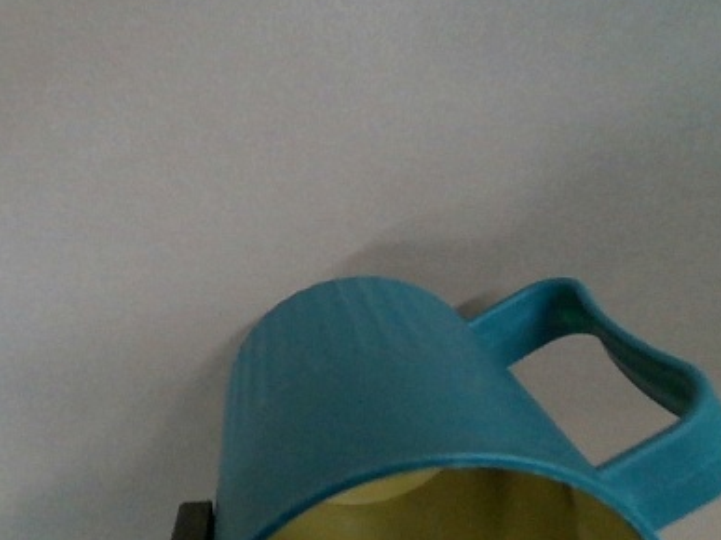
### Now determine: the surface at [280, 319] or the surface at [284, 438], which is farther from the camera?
The surface at [280, 319].

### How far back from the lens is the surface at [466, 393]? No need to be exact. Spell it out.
Fifteen centimetres.

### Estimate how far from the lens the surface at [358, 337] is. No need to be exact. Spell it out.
Eighteen centimetres.

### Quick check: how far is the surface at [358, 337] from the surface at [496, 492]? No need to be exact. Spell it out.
Seven centimetres.

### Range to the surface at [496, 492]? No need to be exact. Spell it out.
Twenty-one centimetres.

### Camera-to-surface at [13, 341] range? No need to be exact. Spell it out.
Twenty-three centimetres.

